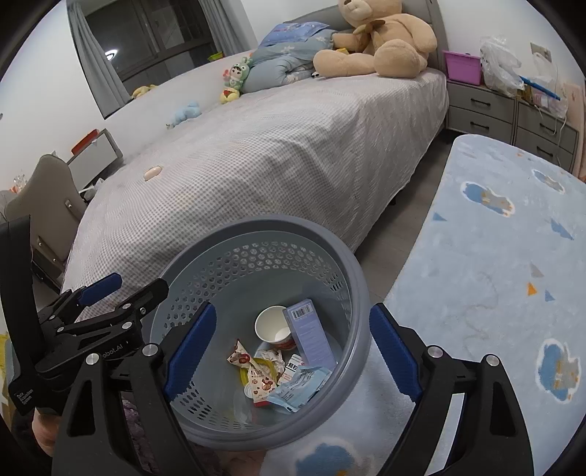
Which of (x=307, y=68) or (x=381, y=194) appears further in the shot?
(x=307, y=68)

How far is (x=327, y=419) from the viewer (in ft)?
0.413

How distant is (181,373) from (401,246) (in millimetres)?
773

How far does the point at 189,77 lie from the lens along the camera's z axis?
4.068 ft

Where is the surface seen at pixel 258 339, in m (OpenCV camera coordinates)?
(-0.070, 0.186, 0.416)

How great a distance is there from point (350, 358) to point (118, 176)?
107.5cm

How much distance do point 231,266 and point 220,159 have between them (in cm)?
18.5

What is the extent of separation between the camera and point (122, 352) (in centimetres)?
8.8

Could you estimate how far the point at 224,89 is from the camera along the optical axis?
1.316m

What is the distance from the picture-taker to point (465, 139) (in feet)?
1.070

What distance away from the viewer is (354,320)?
0.515ft

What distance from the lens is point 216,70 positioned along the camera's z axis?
1.338 metres

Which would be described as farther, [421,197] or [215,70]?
[215,70]

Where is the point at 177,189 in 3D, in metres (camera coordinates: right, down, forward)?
(-0.189, -0.091, 0.323)

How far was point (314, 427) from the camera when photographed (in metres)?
0.121

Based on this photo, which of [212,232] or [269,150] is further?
[269,150]

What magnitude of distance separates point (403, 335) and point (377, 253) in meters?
0.686
